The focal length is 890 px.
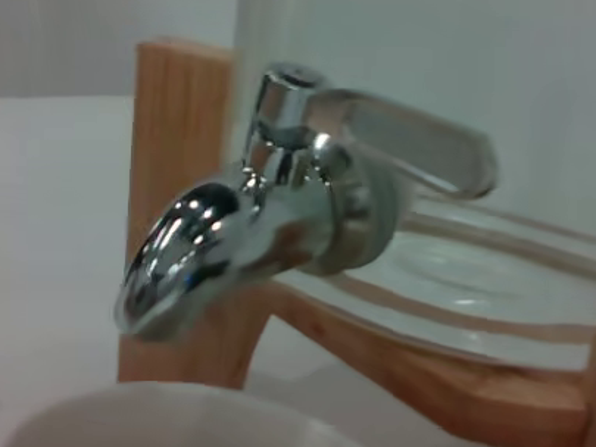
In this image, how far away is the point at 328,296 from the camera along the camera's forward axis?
0.22 metres

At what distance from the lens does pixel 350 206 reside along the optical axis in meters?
0.20

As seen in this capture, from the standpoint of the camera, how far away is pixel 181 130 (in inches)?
10.09

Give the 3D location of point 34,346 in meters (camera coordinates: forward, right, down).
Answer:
(0.399, -0.117, 0.055)

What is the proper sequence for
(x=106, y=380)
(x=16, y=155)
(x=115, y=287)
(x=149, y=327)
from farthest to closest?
(x=16, y=155), (x=115, y=287), (x=106, y=380), (x=149, y=327)

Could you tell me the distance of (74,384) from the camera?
37.7cm

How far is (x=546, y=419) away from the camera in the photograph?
0.646 ft

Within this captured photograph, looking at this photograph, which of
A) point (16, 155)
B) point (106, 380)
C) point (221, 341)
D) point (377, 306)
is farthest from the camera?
point (16, 155)

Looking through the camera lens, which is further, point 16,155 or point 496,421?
point 16,155

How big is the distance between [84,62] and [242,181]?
0.56m

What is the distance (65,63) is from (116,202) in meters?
0.22

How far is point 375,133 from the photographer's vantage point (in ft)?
0.65

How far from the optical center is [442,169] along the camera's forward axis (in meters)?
0.19

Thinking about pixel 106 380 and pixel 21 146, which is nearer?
pixel 106 380

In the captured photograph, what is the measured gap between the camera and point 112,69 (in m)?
0.72

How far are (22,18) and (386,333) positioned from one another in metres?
0.62

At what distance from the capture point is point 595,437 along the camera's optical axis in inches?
7.46

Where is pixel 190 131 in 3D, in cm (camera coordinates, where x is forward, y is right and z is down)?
(25.5, -3.1, -2.6)

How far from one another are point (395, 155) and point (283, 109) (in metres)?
0.03

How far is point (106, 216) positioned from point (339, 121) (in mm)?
362

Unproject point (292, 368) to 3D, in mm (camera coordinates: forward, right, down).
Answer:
(416, -3, 68)

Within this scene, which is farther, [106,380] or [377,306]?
[106,380]

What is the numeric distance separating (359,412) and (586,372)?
0.20 meters
